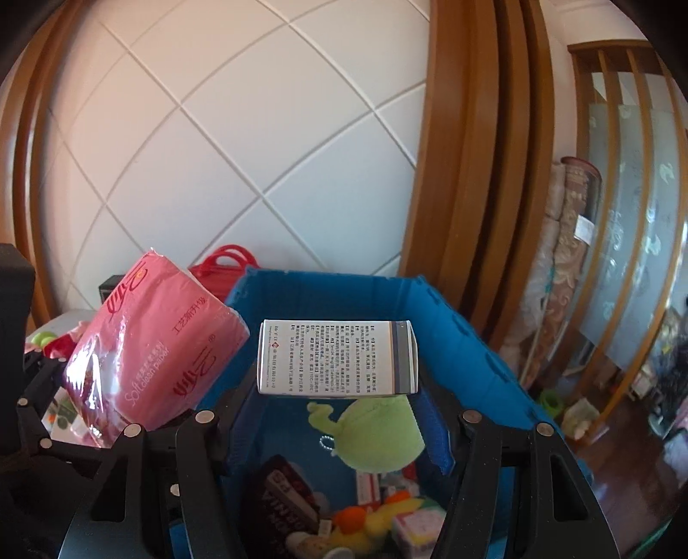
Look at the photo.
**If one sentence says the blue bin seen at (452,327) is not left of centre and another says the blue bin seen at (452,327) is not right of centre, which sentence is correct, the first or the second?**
The first

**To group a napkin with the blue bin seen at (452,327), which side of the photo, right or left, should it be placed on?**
Right

